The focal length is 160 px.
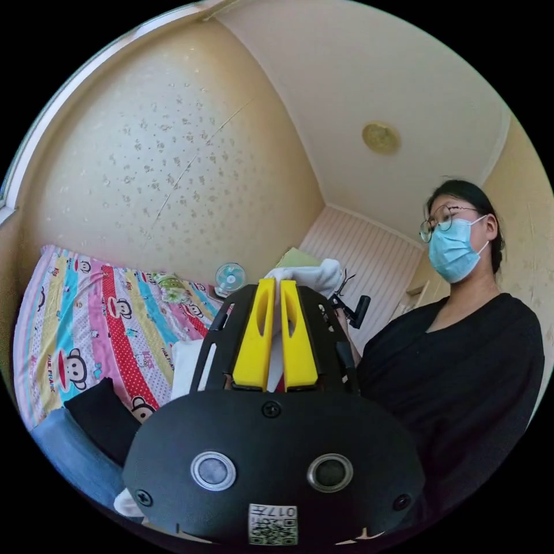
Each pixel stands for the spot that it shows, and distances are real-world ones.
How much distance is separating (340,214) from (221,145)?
7.587 ft

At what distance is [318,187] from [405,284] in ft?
7.087

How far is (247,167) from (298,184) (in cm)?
89.5

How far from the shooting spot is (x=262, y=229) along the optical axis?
2110 mm

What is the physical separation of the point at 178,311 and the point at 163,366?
1.899 feet

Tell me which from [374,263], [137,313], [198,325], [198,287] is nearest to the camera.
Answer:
[137,313]

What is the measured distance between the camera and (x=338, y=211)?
9.060 ft

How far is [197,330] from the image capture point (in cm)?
109.2

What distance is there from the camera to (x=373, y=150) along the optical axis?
118.7 centimetres

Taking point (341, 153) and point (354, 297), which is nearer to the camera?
point (341, 153)

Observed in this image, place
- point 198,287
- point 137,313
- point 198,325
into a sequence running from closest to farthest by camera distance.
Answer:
point 137,313, point 198,325, point 198,287

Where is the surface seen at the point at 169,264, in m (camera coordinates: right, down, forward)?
(-1.106, -0.174, 1.395)

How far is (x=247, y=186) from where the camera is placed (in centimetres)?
157.5

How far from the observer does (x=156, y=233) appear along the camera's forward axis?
3.805 ft

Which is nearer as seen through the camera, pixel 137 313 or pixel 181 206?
pixel 137 313

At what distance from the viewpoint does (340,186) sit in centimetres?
209.8

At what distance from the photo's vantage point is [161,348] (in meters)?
0.721

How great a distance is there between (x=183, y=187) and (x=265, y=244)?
135.9 cm

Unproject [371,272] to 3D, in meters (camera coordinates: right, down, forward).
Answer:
(1.497, -0.144, 2.417)

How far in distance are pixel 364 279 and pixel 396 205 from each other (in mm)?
1239

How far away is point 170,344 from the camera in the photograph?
802 mm

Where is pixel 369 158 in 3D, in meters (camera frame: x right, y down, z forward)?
(0.987, -1.358, 1.330)

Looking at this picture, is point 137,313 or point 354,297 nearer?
point 137,313
